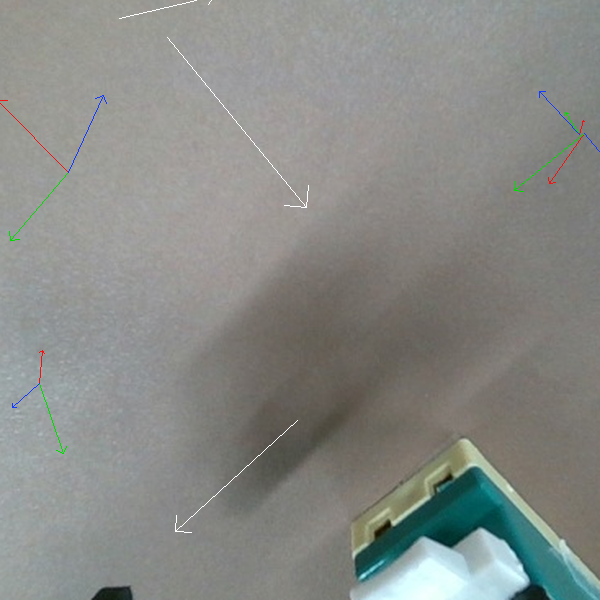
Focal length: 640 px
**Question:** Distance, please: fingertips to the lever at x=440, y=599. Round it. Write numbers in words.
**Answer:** Three centimetres.

